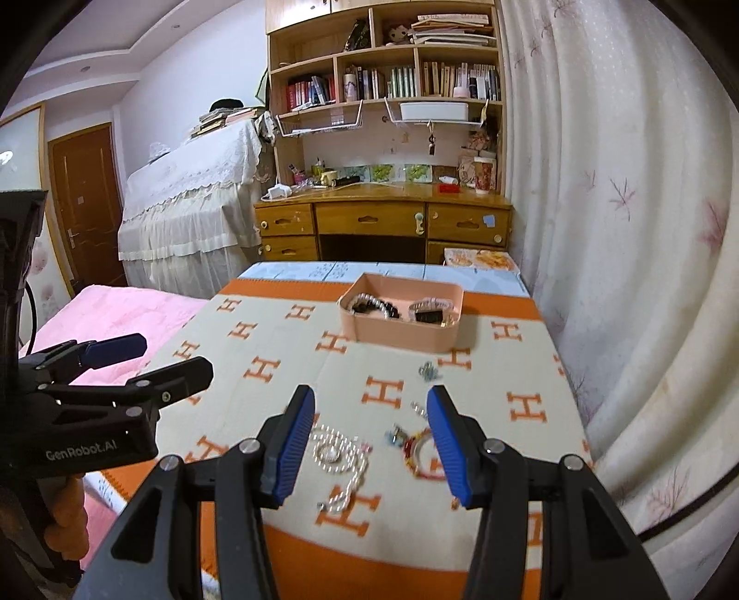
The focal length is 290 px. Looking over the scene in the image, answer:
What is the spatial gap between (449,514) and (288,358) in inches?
11.43

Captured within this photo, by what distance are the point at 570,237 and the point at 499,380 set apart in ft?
1.396

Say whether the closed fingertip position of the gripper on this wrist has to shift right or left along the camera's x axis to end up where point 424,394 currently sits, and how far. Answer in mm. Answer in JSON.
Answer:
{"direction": "right", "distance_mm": 62}

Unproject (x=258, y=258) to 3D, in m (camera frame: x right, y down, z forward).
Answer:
(-0.611, -0.324, 1.438)

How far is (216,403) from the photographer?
1.039 feet

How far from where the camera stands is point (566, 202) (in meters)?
0.476

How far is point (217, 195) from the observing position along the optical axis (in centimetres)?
122.0

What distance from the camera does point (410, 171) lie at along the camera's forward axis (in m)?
1.450

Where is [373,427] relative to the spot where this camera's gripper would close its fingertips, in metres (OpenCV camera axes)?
(0.002, 0.080, 0.156)

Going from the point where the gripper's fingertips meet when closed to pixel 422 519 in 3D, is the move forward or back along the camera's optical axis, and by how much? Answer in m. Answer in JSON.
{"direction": "forward", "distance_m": 0.066}

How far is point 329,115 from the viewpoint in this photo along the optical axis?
1330mm

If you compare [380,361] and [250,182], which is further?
[250,182]

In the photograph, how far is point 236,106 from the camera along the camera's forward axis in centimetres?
123.9

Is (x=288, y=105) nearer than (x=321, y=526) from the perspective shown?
No

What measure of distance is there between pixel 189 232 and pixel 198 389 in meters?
1.596

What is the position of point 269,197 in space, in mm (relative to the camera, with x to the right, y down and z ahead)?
(-513, -615, 1283)

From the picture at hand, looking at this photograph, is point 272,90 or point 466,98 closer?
point 466,98

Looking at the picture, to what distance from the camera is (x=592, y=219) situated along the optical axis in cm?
33.4

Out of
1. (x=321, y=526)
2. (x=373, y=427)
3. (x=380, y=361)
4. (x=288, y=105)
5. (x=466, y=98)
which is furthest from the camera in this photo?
(x=288, y=105)

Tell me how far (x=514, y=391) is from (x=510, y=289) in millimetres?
279

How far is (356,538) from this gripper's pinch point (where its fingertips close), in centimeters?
15.9

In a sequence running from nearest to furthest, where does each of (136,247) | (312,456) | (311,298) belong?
(312,456) → (311,298) → (136,247)

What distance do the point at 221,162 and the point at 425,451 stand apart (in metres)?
1.622

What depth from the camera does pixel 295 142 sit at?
1.415 metres

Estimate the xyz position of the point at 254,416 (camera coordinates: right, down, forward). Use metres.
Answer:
(-0.138, 0.117, 0.302)

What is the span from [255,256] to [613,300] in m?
1.547

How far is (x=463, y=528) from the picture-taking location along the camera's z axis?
7.18 inches
